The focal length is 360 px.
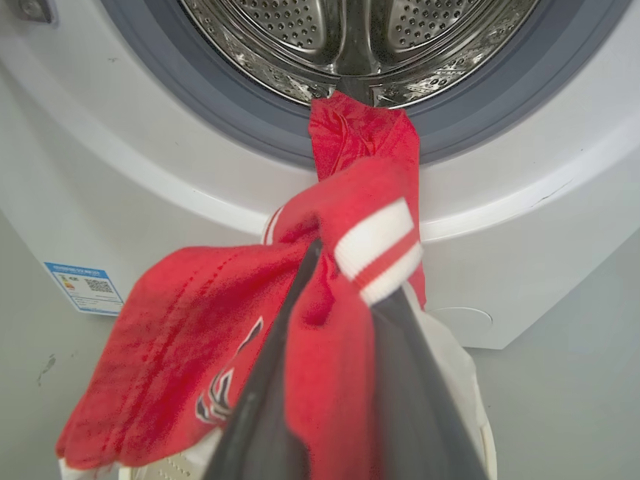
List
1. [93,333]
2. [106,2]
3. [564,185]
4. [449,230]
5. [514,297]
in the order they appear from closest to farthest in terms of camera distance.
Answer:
[106,2] < [564,185] < [449,230] < [514,297] < [93,333]

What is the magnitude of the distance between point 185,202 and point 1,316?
39.8 centimetres

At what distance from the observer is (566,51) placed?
0.223 m

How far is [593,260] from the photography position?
1.174 feet

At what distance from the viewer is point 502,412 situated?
49.7 centimetres

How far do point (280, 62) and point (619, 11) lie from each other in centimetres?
28.8

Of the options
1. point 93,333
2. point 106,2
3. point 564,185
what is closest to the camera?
point 106,2

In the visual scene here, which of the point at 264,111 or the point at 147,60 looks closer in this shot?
the point at 147,60

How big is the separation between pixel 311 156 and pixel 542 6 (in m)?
0.209

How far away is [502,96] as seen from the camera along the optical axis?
0.255 meters

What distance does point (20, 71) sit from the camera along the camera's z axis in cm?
26.2

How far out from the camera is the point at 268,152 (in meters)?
0.312

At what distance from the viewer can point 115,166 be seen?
31.3cm

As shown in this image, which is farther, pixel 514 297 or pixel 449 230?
pixel 514 297

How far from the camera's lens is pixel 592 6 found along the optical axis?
201 mm

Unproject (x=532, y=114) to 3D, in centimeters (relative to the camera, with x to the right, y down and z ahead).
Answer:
(16.3, -9.7, 26.1)

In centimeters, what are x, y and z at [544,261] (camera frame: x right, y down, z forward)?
(23.6, 2.3, 36.3)

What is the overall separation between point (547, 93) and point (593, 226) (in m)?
0.151

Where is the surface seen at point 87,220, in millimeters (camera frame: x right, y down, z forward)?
(-225, -19, 369)

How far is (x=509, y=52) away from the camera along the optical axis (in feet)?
0.879

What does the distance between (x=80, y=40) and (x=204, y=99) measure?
0.286 feet

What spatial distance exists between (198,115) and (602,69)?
30.2 cm
